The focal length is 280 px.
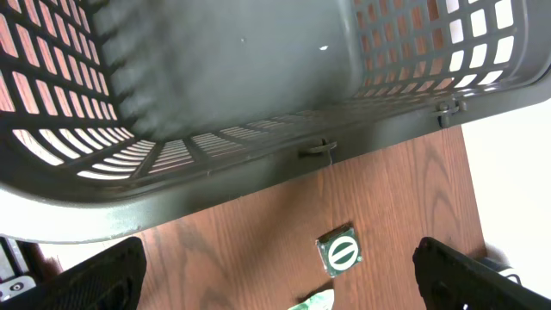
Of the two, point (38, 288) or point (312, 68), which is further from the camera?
point (312, 68)

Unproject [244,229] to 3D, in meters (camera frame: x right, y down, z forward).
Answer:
(-0.051, 0.115, 0.436)

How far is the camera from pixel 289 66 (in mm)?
410

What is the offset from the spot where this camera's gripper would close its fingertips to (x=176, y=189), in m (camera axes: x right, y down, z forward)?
(-0.046, -0.018, 0.035)

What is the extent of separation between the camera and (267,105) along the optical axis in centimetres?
40.0

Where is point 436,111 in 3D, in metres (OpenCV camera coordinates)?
(0.104, -0.029, 0.181)

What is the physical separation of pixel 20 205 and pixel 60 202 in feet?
0.043

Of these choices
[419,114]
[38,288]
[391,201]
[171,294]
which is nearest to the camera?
[38,288]

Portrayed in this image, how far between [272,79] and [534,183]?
518 mm

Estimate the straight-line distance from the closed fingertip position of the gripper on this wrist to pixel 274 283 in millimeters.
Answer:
400

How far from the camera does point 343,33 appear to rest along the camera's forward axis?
0.438 meters

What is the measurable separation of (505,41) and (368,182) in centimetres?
30.8

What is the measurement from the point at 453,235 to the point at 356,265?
0.252 meters

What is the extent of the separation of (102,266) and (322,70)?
405 millimetres

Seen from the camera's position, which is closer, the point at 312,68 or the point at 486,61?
the point at 486,61

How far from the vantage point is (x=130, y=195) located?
127 mm

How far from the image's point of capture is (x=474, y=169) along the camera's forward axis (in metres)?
0.617

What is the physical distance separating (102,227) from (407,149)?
544 mm

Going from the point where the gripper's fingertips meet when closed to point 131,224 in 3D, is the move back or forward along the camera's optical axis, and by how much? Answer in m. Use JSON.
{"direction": "forward", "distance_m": 0.029}

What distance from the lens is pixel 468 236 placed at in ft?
2.027

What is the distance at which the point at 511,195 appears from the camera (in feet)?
1.816

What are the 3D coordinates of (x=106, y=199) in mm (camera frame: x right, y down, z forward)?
(-77, 20, 124)

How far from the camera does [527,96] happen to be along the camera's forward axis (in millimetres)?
203

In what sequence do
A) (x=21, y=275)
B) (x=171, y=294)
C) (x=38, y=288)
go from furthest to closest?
(x=171, y=294), (x=21, y=275), (x=38, y=288)

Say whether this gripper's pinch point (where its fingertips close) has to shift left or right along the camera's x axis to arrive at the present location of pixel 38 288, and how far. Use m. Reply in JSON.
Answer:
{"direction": "left", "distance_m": 0.055}

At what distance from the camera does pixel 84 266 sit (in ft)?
0.244
